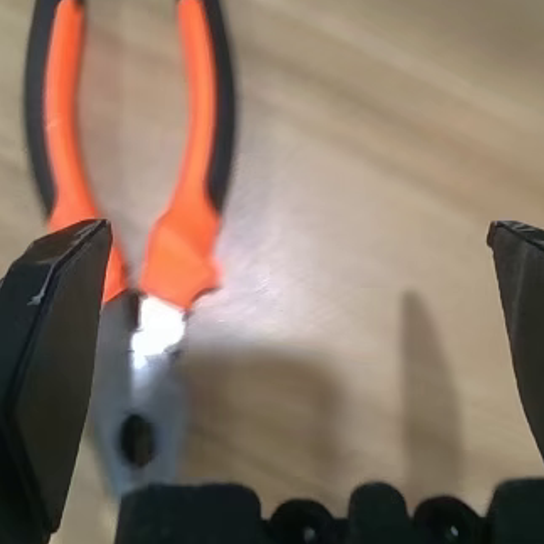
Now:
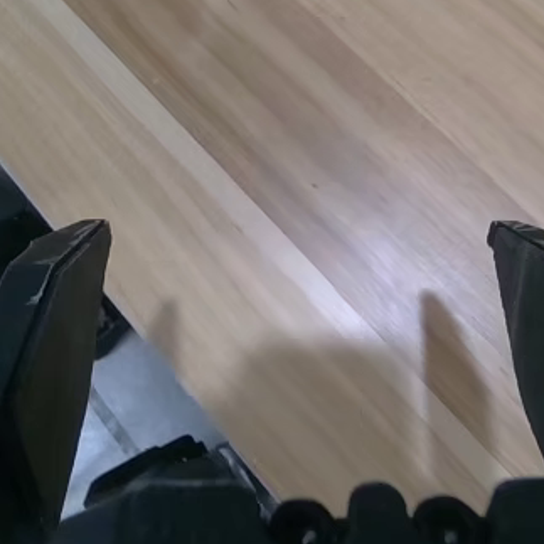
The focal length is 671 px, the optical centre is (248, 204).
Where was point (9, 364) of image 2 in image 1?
on the gripper
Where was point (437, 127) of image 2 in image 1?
out of view
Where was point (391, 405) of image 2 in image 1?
out of view
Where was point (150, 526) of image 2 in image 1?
on the gripper
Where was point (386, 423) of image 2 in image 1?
out of view
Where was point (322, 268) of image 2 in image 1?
out of view
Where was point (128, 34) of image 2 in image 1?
out of view
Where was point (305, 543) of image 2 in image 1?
on the gripper
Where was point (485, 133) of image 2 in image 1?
out of view
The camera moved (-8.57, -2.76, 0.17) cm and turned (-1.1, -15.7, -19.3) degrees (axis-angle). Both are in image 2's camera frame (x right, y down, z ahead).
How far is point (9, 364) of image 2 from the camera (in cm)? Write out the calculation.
Same point in image 1: it moves with the camera, so can't triangulate
Estimated depth: about 8.4 cm
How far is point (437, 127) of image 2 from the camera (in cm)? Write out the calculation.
Same point in image 1: out of view, so can't triangulate
Estimated depth: about 20.6 cm
